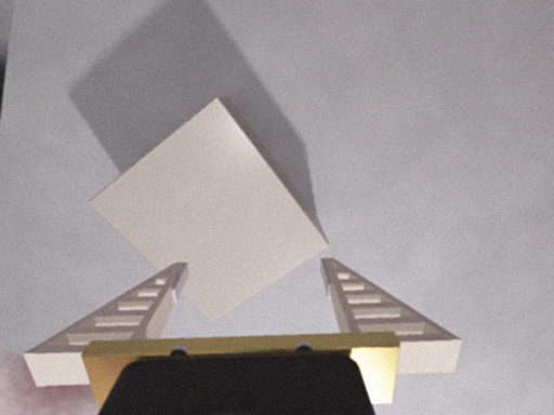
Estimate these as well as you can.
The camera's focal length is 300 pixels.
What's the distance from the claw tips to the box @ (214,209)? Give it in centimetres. 7.5 cm
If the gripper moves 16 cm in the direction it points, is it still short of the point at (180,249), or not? No
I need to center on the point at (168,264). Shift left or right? Left
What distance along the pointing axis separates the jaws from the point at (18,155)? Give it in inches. 4.8 in
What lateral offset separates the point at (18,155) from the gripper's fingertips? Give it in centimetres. Left: 19.6 cm
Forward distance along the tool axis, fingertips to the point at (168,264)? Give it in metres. 0.068 m
